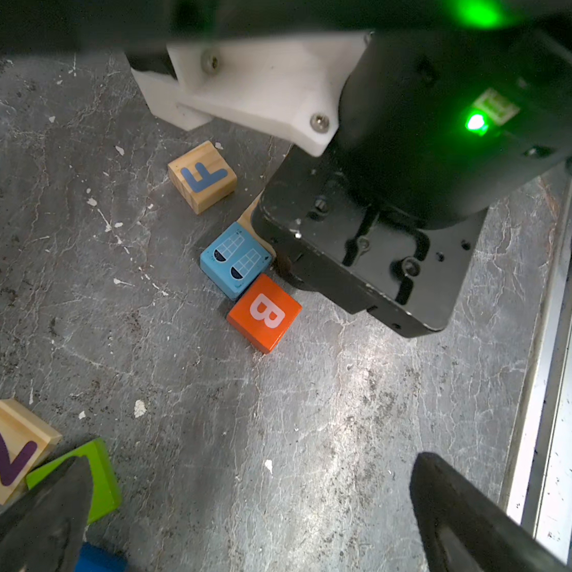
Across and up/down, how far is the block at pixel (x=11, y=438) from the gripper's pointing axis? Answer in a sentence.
The gripper should go 10.6 cm to the left and 3.7 cm down.
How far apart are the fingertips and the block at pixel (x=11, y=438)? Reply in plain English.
Distance from the fingertips to the block at pixel (x=11, y=438): 12.0 cm.
